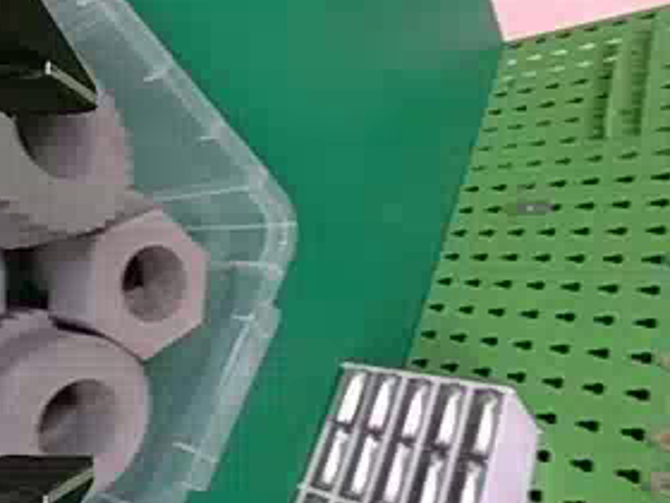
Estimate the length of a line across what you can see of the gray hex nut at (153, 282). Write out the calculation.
Physical size ≈ 9.9 cm
Opposite edges: (56, 315), (206, 265)
Size in pixels = sqrt((206 - 56)^2 + (315 - 265)^2) = 158 px
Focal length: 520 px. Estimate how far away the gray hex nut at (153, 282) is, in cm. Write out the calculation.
Depth = focal length * physical size / size in pixels = 520 * 9.9 / 158 = 32.6 cm
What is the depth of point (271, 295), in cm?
37.5
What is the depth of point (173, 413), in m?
0.35
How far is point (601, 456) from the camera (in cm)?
61.8
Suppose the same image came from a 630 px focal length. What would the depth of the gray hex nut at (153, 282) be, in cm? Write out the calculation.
Depth = focal length * physical size / size in pixels = 630 * 9.9 / 158 = 39.5 cm
